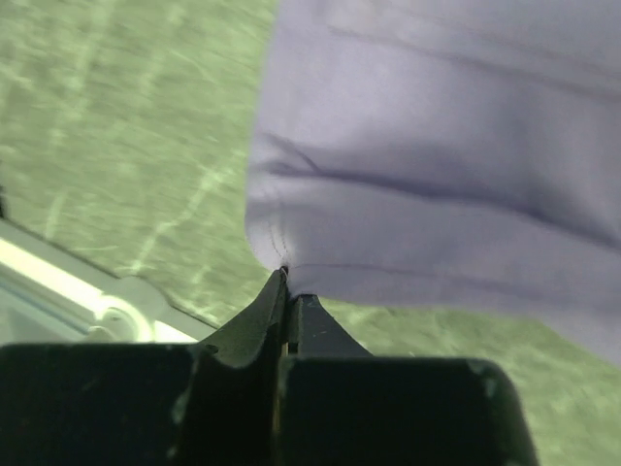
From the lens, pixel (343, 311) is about 26.1 cm away.
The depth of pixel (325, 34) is 17.7 cm.
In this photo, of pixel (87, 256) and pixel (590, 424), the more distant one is pixel (87, 256).
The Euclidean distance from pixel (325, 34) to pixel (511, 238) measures 13.6 cm.
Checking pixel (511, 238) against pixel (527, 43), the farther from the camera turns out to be pixel (511, 238).
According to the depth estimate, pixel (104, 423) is 3.0 cm from the camera.
